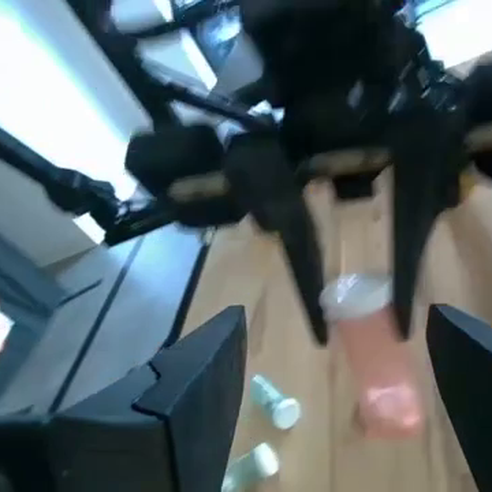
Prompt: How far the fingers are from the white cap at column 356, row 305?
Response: 67 mm

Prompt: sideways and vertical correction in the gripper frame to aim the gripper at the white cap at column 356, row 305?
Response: 10 mm right and 27 mm down

